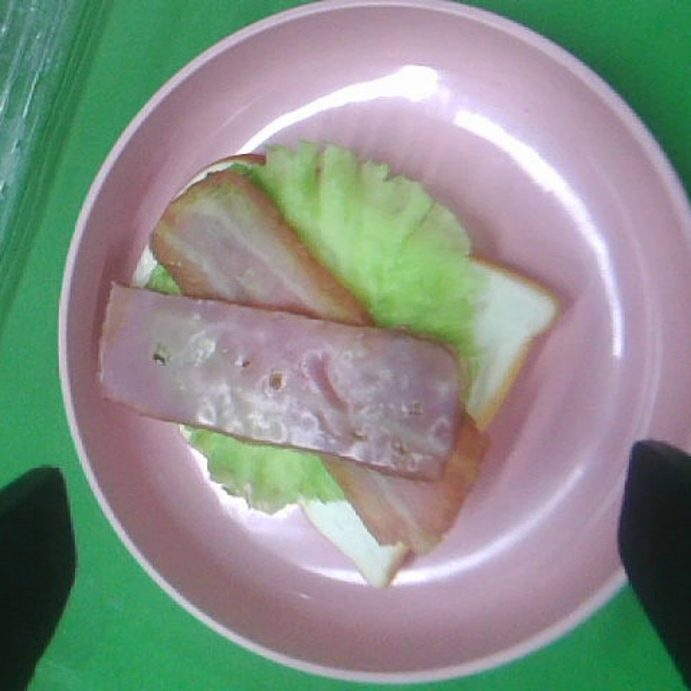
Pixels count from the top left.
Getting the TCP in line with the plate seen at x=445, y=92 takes 3.9 centimeters to the right and 5.8 centimeters up.
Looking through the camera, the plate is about 23.1 centimeters away.
